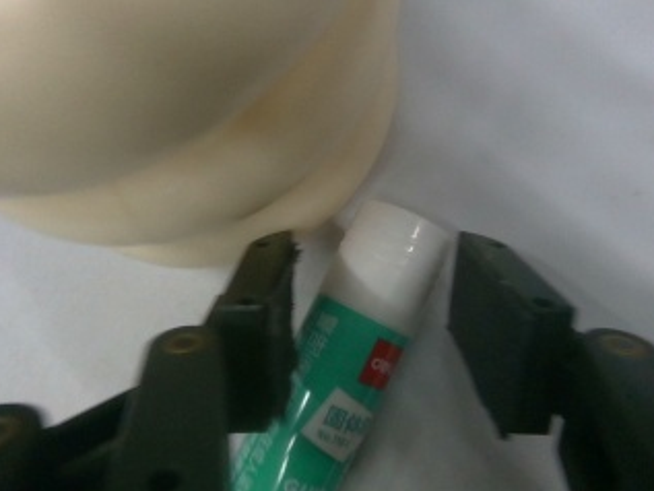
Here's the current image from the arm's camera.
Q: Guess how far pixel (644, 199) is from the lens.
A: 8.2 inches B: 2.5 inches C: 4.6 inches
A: C
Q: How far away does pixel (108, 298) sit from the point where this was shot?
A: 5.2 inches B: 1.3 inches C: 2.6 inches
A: A
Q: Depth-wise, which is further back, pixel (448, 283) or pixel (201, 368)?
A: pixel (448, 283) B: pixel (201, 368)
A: A
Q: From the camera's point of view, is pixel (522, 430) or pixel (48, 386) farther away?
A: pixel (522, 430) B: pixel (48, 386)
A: B
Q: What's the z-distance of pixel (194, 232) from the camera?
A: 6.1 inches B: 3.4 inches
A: B
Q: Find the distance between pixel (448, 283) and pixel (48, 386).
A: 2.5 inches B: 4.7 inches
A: B
